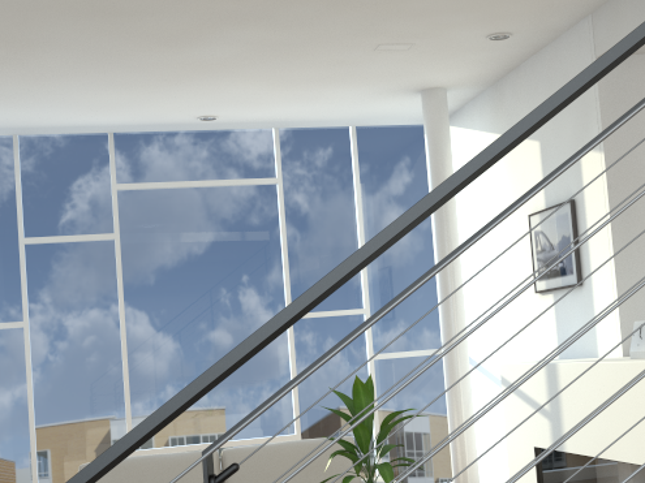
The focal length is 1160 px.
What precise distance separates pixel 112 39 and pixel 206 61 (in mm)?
589

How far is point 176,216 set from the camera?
23.7 ft

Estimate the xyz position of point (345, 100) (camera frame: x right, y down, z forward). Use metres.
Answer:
(0.14, -0.81, 6.68)

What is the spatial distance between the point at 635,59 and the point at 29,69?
9.23ft

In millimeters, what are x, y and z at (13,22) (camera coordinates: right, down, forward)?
(-1243, -885, 4835)

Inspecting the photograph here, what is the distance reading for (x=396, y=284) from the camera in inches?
292

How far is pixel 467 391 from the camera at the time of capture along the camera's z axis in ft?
20.8

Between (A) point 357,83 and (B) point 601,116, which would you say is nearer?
(B) point 601,116

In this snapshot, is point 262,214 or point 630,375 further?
point 262,214

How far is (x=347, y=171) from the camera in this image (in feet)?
24.4

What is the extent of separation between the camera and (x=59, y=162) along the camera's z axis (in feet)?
23.3

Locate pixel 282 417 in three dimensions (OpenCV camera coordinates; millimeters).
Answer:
(-247, 1091, 7191)

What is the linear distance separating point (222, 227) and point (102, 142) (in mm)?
879

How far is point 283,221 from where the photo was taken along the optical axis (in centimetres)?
730

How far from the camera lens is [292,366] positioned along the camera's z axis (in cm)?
721

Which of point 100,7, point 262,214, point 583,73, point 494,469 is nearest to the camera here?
point 583,73

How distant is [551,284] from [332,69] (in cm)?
156

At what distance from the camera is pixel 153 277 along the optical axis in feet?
23.4

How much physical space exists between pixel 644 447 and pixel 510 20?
2069 mm

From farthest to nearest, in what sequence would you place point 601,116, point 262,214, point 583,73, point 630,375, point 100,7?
1. point 262,214
2. point 601,116
3. point 100,7
4. point 630,375
5. point 583,73

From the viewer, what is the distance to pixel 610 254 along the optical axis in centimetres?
510

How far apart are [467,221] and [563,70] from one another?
175 centimetres

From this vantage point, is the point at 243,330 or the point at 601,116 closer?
the point at 601,116
